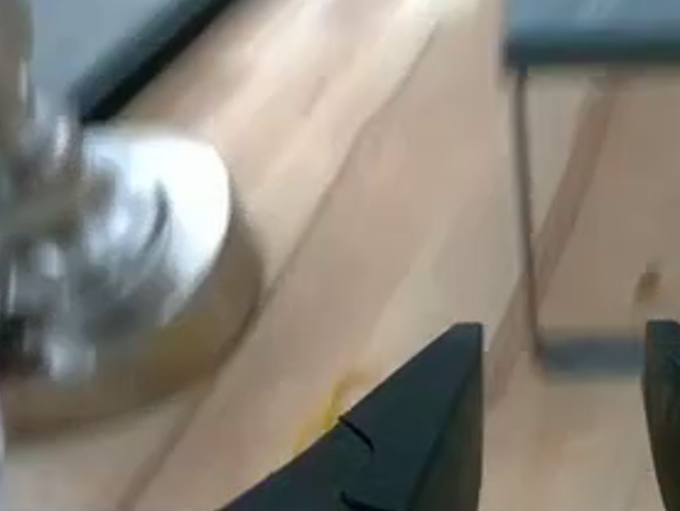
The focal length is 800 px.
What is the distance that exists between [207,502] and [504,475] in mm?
96

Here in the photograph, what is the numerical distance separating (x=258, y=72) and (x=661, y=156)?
21.5cm

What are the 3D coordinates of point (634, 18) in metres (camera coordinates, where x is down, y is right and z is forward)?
(-0.054, 0.066, 0.169)

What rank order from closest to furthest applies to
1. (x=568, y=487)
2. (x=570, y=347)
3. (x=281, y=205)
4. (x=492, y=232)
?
(x=568, y=487) < (x=570, y=347) < (x=492, y=232) < (x=281, y=205)

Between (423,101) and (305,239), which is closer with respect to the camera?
(305,239)

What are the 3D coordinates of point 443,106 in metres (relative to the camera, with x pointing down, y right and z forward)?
(-0.072, 0.050, 0.381)

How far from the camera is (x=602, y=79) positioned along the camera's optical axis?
0.368 metres

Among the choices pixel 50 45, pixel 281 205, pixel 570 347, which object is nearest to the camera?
pixel 570 347

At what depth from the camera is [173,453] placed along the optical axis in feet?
0.944

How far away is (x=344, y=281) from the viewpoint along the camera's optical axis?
0.321 meters

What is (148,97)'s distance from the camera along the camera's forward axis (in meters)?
0.436

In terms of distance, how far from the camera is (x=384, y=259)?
0.324m

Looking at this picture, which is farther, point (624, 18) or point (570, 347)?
point (570, 347)

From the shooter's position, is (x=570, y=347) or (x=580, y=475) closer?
(x=580, y=475)

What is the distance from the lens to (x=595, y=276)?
294 millimetres

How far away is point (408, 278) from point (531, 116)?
0.352 feet

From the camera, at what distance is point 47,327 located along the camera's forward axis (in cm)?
28.4

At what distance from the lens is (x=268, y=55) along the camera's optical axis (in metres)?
0.441

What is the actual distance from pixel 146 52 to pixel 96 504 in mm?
249

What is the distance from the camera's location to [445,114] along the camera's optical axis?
0.377 meters

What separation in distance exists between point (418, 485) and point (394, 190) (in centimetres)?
29.1

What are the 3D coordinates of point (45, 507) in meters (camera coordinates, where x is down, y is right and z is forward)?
(0.082, -0.094, 0.287)

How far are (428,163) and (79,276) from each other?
0.495ft
